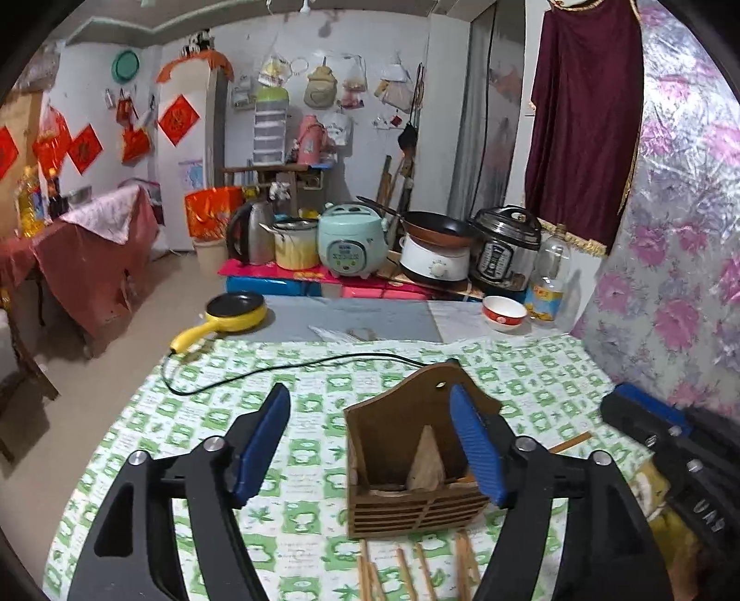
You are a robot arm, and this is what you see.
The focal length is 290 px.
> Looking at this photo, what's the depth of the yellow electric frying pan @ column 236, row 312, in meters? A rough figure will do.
The yellow electric frying pan @ column 236, row 312 has a depth from the camera of 0.58 m.
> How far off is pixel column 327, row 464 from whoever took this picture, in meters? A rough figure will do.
The camera is separated from pixel column 327, row 464 by 0.32 m.
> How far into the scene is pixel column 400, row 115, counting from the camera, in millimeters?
The z-distance from the camera to pixel column 400, row 115 is 1836 mm.
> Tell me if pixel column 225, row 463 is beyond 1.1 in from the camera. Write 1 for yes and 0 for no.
1
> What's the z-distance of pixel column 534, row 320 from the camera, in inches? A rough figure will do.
The camera sees pixel column 534, row 320 at a depth of 28 in.
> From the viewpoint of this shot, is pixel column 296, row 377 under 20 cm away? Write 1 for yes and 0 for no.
0
